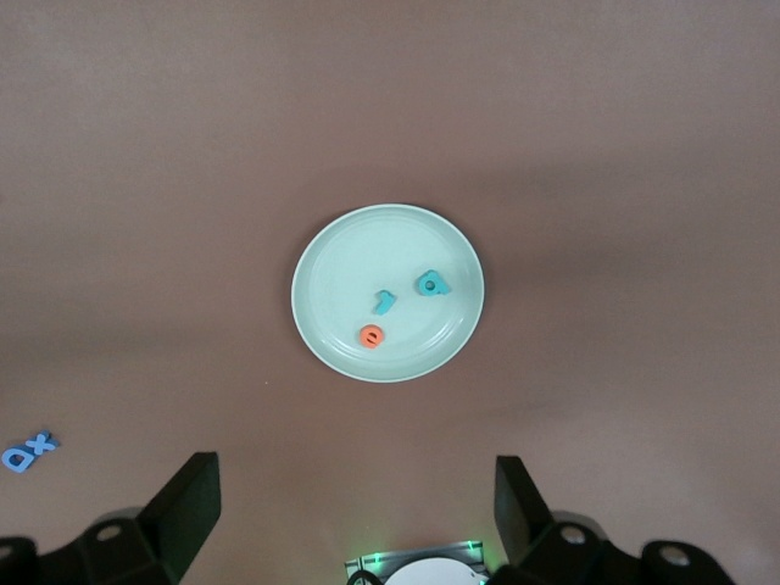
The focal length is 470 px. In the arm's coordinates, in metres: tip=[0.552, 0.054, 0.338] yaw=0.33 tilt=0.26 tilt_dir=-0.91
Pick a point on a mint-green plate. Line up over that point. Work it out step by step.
Mint-green plate: pixel (378, 249)
Going straight down, the gripper lands at: (349, 237)
Offset right in the picture ≈ 0.029 m
Offset up in the picture ≈ -0.014 m
Picture right, in the arm's axes = (cos(yaw), sin(yaw)) = (cos(0.33), sin(0.33)) = (0.946, 0.324)
Picture up, in the arm's axes = (-sin(yaw), cos(yaw)) = (-0.324, 0.946)
Move = offset right * picture right + offset up * picture up = 0.029 * (0.946, 0.324) + (-0.014) * (-0.324, 0.946) = (0.032, -0.004) m
Target = tip + move = (0.552, 0.054) + (0.032, -0.004) = (0.584, 0.050) m
Distance to move = sqrt(0.032^2 + (-0.004)^2) = 0.032 m
Lined up already (within 0.02 m)? 0.032 >= 0.02, so no
